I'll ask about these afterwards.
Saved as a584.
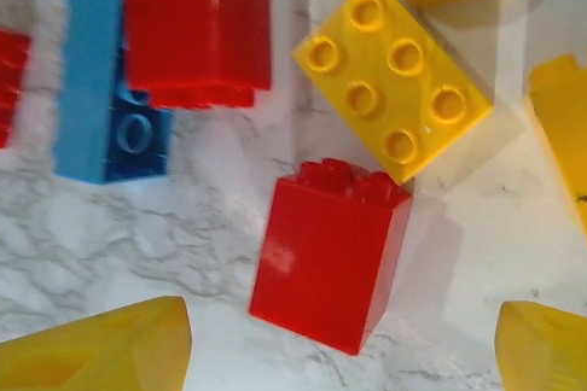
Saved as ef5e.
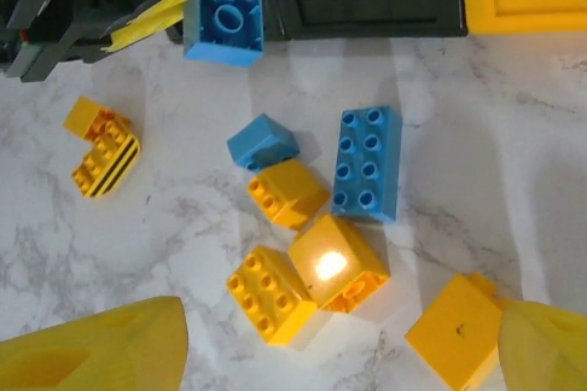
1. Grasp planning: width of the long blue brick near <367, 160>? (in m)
0.036 metres.
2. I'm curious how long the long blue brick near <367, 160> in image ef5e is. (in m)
0.063 metres.
